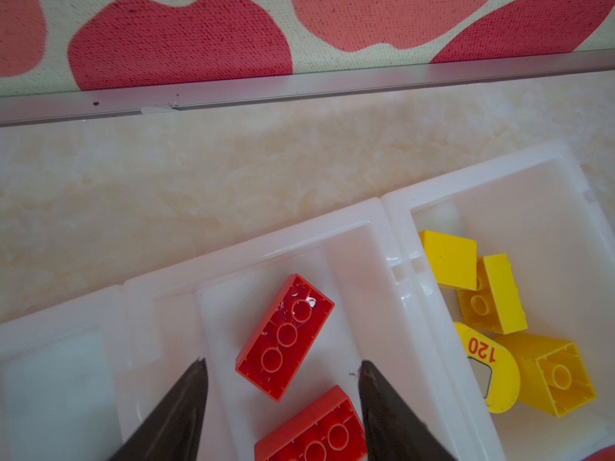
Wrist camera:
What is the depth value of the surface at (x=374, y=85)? 0.247 m.
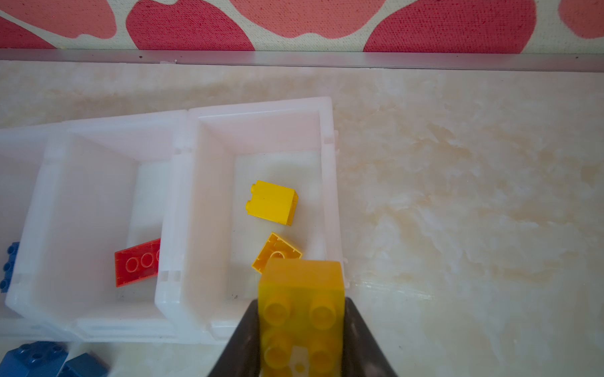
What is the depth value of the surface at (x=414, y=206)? 0.230 m.
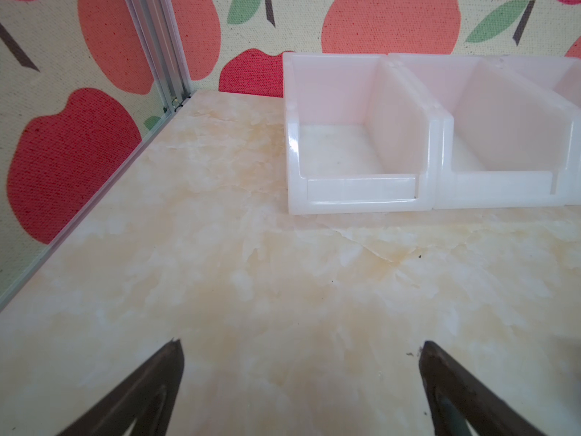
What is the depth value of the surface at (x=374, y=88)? 0.283 m.
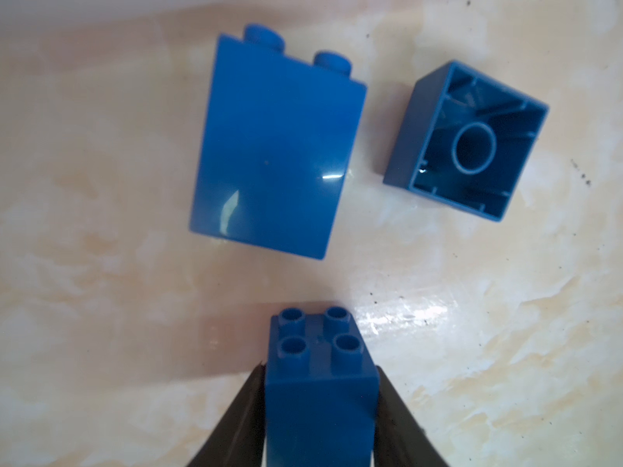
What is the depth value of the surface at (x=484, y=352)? 0.112 m.
